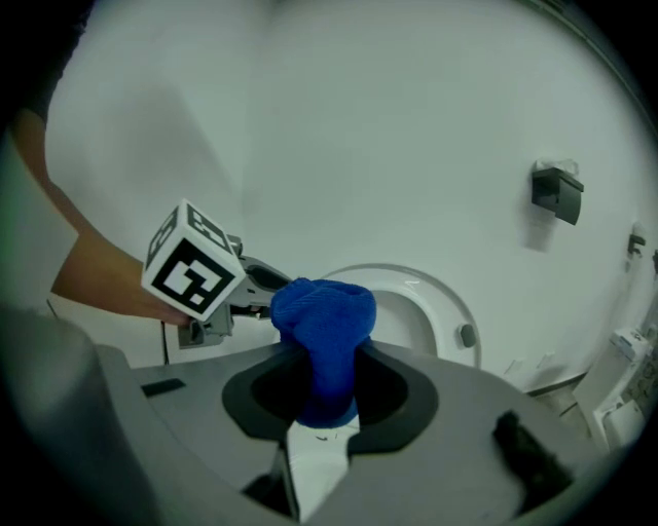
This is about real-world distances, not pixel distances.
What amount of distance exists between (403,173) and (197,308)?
0.51 meters

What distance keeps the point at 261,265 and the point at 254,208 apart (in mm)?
457

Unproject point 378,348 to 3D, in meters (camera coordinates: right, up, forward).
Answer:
(0.028, -0.050, 0.081)

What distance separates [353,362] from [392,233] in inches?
15.76

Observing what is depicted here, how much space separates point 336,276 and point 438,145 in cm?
46.5

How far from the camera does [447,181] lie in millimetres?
342

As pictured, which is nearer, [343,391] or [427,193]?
[343,391]

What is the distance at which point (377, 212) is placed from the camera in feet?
1.40

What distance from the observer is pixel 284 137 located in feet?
1.51

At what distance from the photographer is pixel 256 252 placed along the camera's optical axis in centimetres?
59.5

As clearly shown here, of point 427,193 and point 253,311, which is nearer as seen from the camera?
point 253,311

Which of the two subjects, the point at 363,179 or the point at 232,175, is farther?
the point at 232,175

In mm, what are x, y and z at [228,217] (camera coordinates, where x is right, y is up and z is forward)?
(-407, 177, 543)

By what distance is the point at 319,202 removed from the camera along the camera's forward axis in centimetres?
47.7

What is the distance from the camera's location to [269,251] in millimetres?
571

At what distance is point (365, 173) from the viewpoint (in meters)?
0.41

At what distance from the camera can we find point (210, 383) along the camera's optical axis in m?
0.04

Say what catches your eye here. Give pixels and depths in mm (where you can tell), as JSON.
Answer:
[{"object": "bunched blue cloth", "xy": [324, 328], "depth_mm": 83}, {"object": "bare forearm", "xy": [94, 278]}, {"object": "plain white wall", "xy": [360, 124], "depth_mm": 377}, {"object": "black fixture", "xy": [555, 192]}, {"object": "toilet seat", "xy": [444, 309], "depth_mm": 182}]
